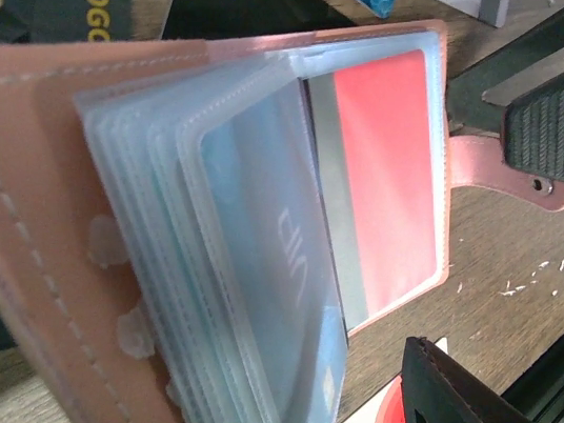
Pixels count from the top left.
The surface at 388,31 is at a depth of 0.125 m.
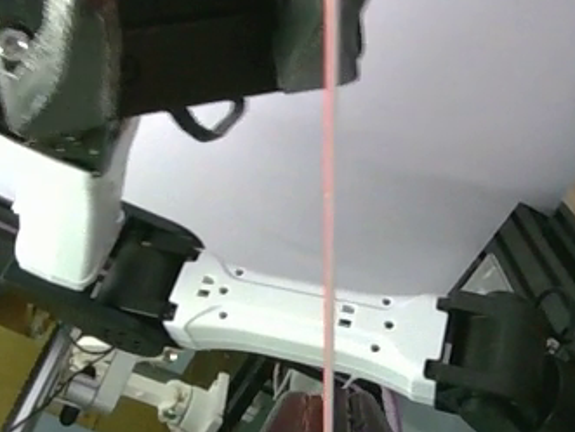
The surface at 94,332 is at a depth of 0.509 m.
